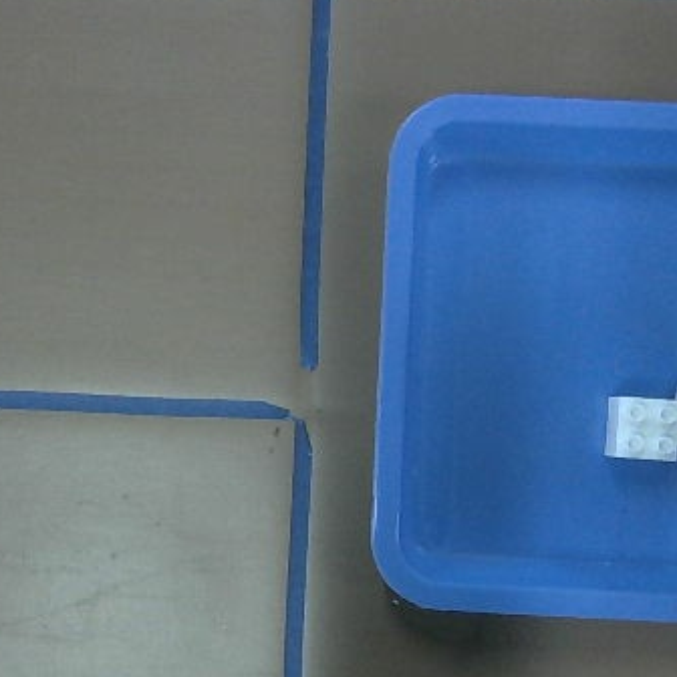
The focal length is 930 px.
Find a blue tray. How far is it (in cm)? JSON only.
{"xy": [585, 252], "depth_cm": 51.0}
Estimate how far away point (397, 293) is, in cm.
48.1
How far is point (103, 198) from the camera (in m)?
0.517
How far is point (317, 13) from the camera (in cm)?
51.5
